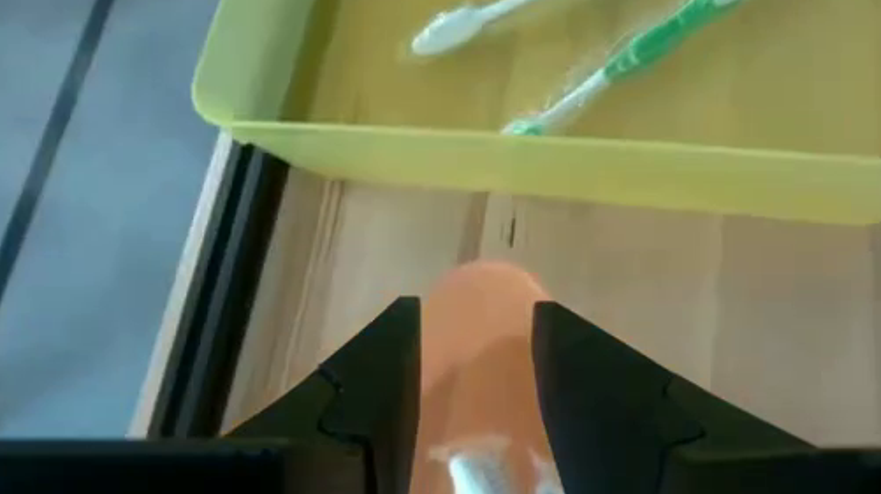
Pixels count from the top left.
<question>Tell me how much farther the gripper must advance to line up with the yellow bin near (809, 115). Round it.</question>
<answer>Approx. 11 cm.</answer>
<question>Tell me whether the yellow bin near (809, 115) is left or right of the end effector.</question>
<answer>Should be right.</answer>
